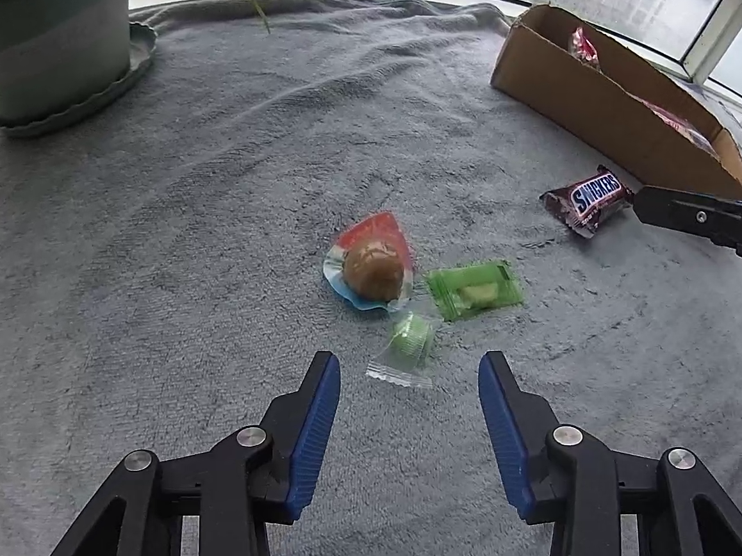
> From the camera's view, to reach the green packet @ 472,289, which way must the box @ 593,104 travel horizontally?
left
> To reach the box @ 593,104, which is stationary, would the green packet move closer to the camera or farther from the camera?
farther
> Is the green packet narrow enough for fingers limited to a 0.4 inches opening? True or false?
False.
